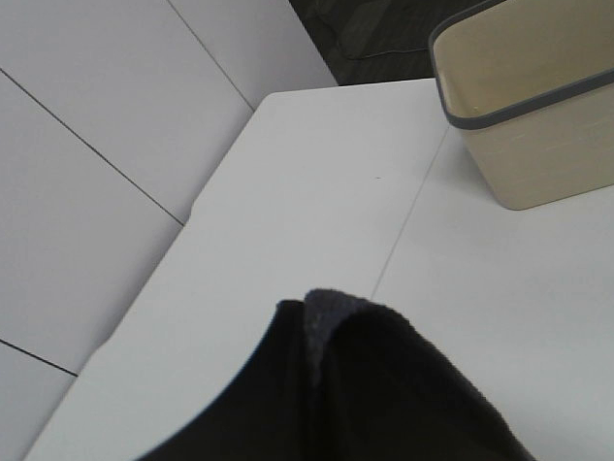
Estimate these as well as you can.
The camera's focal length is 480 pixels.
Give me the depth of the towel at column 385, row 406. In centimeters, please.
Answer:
around 7.4 cm
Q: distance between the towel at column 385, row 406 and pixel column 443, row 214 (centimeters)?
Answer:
around 74.1 cm
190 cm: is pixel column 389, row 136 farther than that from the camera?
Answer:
no
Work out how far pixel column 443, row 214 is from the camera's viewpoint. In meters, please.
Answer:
around 0.783 m
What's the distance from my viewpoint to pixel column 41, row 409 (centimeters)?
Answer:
around 100.0 cm
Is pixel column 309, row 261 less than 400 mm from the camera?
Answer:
no
